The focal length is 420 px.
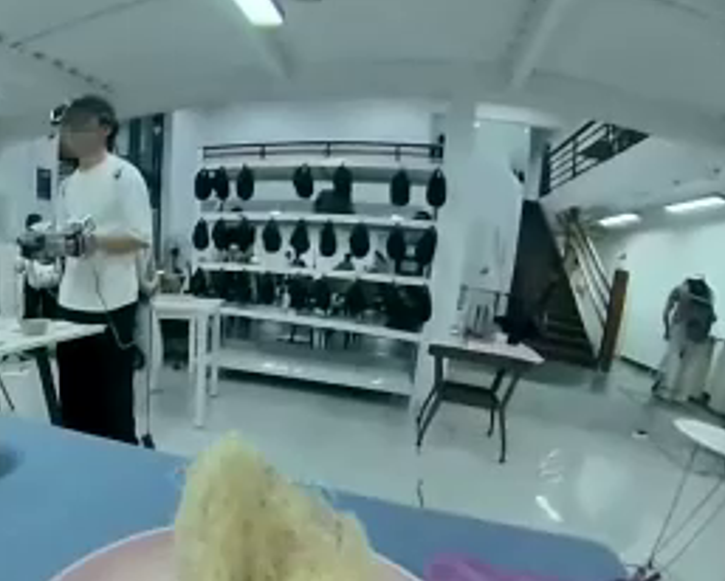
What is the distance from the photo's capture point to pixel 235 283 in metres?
3.513

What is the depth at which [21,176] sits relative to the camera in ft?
14.210

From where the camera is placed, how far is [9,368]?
2670 mm

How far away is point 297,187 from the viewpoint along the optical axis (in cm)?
341.0

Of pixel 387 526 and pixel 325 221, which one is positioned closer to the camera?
pixel 387 526

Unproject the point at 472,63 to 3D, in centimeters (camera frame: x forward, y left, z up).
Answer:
(365.1, -96.7, 187.0)

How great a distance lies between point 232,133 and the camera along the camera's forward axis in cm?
472.9

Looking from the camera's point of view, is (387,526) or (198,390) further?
(198,390)

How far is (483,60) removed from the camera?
3.583m

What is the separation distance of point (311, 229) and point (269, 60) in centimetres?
140.8

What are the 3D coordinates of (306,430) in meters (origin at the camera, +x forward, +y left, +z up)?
(2.636, 0.333, -0.885)

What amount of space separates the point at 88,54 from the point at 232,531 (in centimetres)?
426.8

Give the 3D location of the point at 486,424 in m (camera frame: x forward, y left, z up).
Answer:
(3.242, -0.977, -0.965)

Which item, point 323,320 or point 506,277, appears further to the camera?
point 506,277

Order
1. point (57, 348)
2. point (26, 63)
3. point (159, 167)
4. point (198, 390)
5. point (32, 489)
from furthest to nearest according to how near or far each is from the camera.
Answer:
point (159, 167) > point (26, 63) > point (198, 390) > point (57, 348) > point (32, 489)

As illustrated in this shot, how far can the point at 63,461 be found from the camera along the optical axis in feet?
1.091

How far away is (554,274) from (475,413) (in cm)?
245.3

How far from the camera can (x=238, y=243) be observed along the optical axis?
348.3 cm

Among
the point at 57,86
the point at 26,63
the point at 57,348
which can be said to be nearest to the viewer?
the point at 57,348

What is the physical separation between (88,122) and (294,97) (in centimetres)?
276.1

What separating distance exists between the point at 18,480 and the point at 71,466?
0.190 feet

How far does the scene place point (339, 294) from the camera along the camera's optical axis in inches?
136.86

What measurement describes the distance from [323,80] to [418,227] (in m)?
1.602
